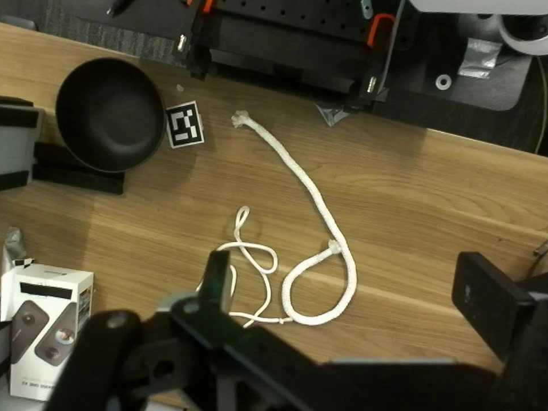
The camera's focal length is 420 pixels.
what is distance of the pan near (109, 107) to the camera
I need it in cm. The depth is 69.5cm.
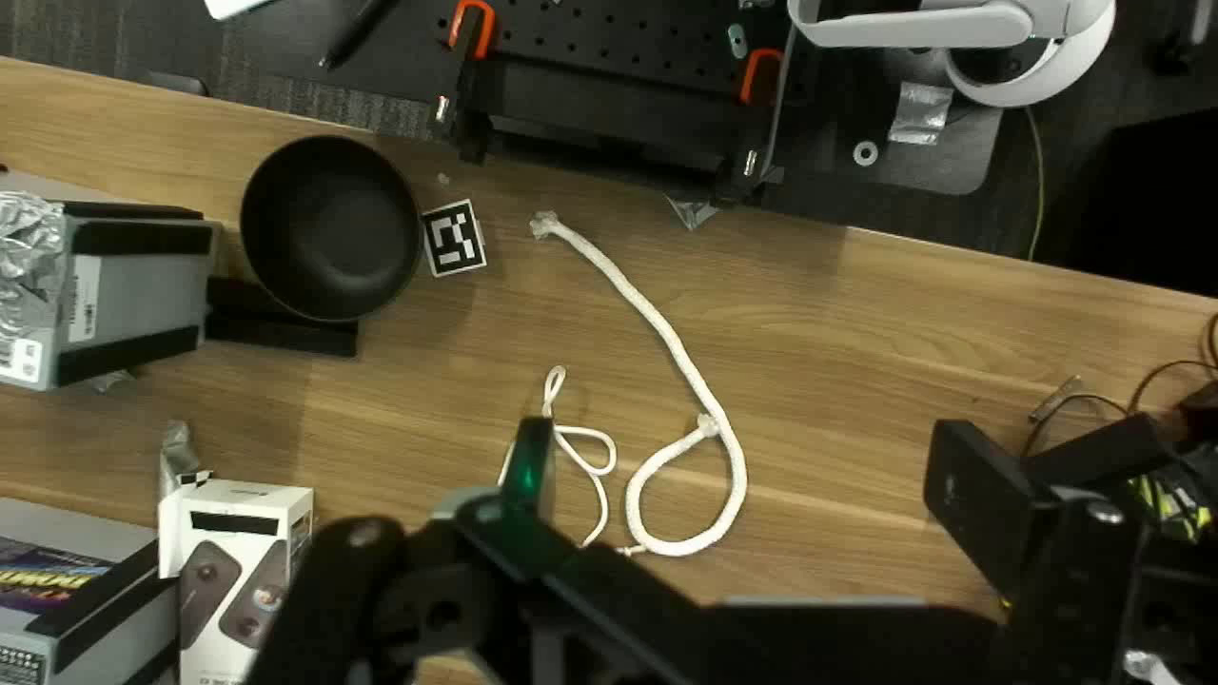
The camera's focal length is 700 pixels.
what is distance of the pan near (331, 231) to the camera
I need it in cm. The depth is 71.0cm.
